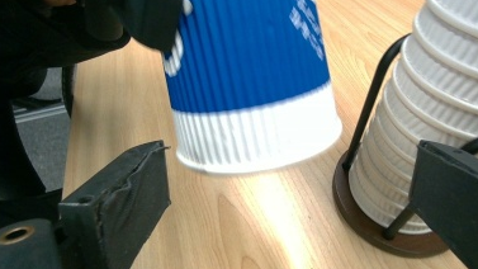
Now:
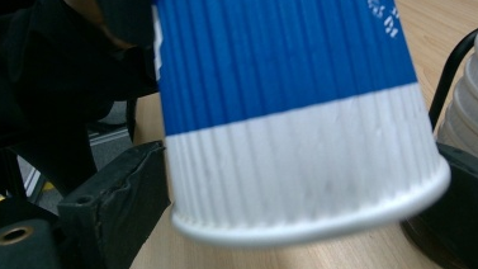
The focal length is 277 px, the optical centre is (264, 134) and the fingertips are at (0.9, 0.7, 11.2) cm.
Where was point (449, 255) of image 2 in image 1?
[372, 231]
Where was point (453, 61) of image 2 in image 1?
[385, 61]
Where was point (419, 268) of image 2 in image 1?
[348, 243]
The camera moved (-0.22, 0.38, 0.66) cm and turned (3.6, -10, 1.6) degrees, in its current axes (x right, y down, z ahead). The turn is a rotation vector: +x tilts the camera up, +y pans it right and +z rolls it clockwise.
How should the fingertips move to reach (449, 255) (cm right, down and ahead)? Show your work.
Same point in image 1: (372, 231)
Lens distortion: small
Without the rotation = (372, 231) rotated by (-3.6, 10, -1.6) degrees = (440, 257)
Shift in x = 440 - 449 = -9 px, too small to triangulate
Depth by eye ≈ 17.5 cm
Right of the camera ≈ 11.9 cm
Down from the camera ≈ 7.8 cm
Offset = (right, down, depth) - fingertips = (11.9, 7.8, 17.5) - (0.9, 0.7, 11.2) = (11.0, 7.1, 6.3) cm
Between the fingers? no
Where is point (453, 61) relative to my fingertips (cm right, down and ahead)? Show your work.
Same point in image 1: (385, 61)
Lens distortion: small, but the point shifts too little to triangulate reliably
Depth by eye ≈ 14.5 cm
Right of the camera = (x - centre x) * depth / focal length = (453 - 264) * 14.5 / 277 = 9.9 cm
Down from the camera = (y - centre y) * depth / focal length = (61 - 134) * 14.5 / 277 = -3.8 cm
Offset = (right, down, depth) - fingertips = (9.9, -3.8, 14.5) - (0.9, 0.7, 11.2) = (9.0, -4.5, 3.3) cm
Between the fingers? no
